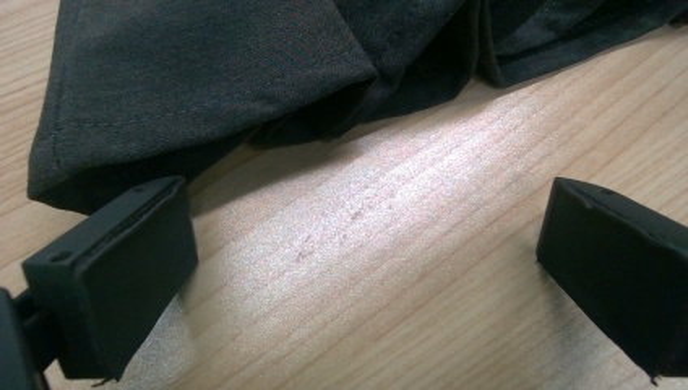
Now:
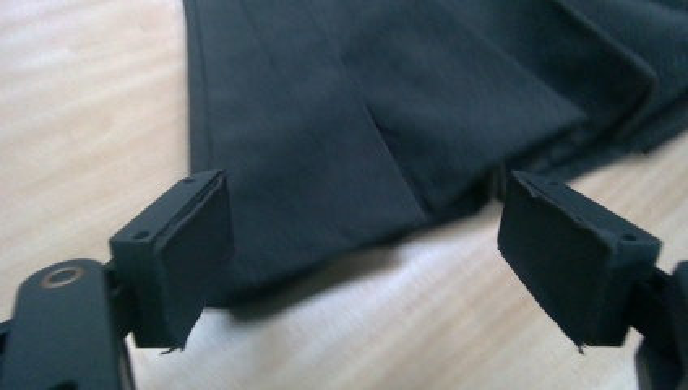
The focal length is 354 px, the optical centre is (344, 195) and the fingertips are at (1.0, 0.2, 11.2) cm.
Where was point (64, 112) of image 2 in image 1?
out of view
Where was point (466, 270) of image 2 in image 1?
[440, 163]
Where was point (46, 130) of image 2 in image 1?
out of view
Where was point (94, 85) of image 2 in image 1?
out of view
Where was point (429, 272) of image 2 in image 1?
[388, 165]
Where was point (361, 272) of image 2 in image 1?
[293, 170]
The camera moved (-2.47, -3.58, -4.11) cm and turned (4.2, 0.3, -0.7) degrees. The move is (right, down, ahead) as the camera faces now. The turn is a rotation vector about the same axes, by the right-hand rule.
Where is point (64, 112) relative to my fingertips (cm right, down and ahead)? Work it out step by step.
Same point in image 1: out of view, so can't triangulate
Depth by eye ≈ 18.6 cm
Right of the camera ≈ -14.9 cm
Down from the camera ≈ -4.4 cm
Offset = (right, down, depth) - fingertips = (-14.9, -4.4, 18.6) - (1.0, 0.2, 11.2) = (-15.9, -4.6, 7.4) cm
Between the fingers? no
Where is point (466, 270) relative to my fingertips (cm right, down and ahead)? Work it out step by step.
Same point in image 1: (440, 163)
Lens distortion: small
Without the rotation = (440, 163) rotated by (-4.2, -0.3, 0.7) degrees = (438, 190)
Disparity in y = 190 - 270 = -80 px
Pixels from centre = 190 - 195 = -5 px
Depth = (focal length · move down - pixels from centre · move ahead) / disparity = (354 · (-3.58) - (-5) · (-4.11)) / (-80) = (-1267.32 - 20.55) / (-80) = -1287.87 / (-80) = 16.1 cm
Right of the camera = (x - centre x) · depth / focal length = (466 - 344) · 16.1 / 354 = 5.5 cm
Down from the camera = (y - centre y) · depth / focal length = (270 - 195) · 16.1 / 354 = 3.4 cm
Offset = (right, down, depth) - fingertips = (5.5, 3.4, 16.1) - (1.0, 0.2, 11.2) = (4.5, 3.2, 4.9) cm
Between the fingers? no
